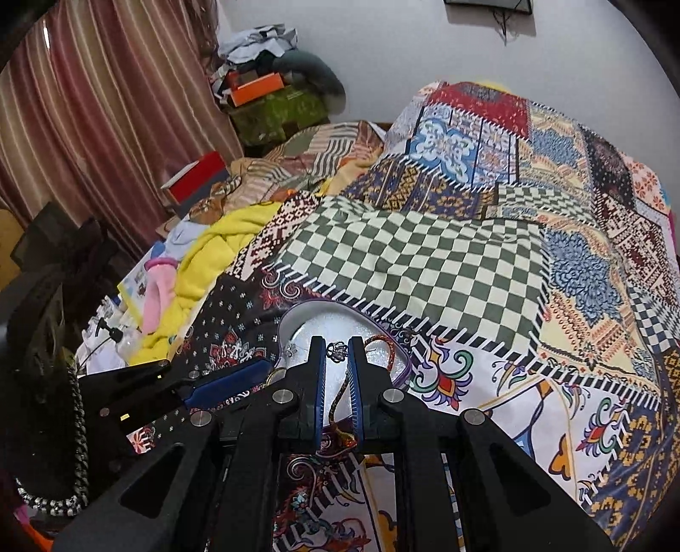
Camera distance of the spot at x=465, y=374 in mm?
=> Roughly 150 mm.
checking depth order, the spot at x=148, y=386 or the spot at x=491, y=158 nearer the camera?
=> Pretty sure it's the spot at x=148, y=386.
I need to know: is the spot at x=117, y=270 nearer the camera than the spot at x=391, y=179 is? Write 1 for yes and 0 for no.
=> 0
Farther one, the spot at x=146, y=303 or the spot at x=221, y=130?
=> Looks like the spot at x=221, y=130.
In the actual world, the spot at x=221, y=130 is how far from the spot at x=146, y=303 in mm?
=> About 1315 mm, straight-line.
